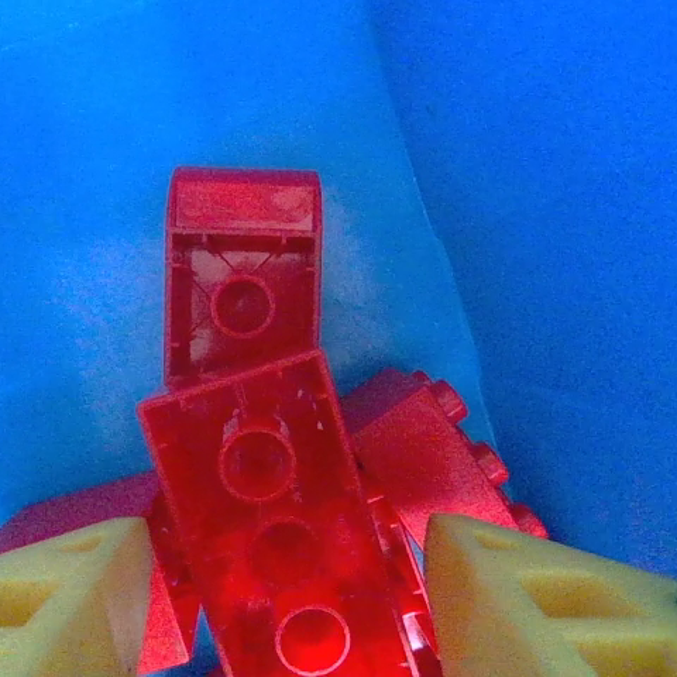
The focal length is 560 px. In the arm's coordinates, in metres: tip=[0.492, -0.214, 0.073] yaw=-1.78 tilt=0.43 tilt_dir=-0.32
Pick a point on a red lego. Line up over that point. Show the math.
Red lego: pixel (244, 229)
Spot straight below the gripper: (284, 542)
Gap right in the picture ≈ -0.008 m
Gap up in the picture ≈ 0.056 m
Picture right, in the arm's axes = (cos(yaw), sin(yaw)) = (cos(-1.78), sin(-1.78)) = (-0.208, -0.978)
Picture up, in the arm's axes = (-sin(yaw), cos(yaw)) = (0.978, -0.208)
Move = gap right · picture right + gap up · picture up = -0.008 · (-0.208, -0.978) + 0.056 · (0.978, -0.208) = (0.056, -0.004) m
Goal = tip + move = (0.492, -0.214) + (0.056, -0.004) = (0.548, -0.218) m
Distance to move = √(0.056² + (-0.004)²) = 0.056 m
Lined up before the move (within 0.02 m)? 0.056 ≥ 0.02, so no
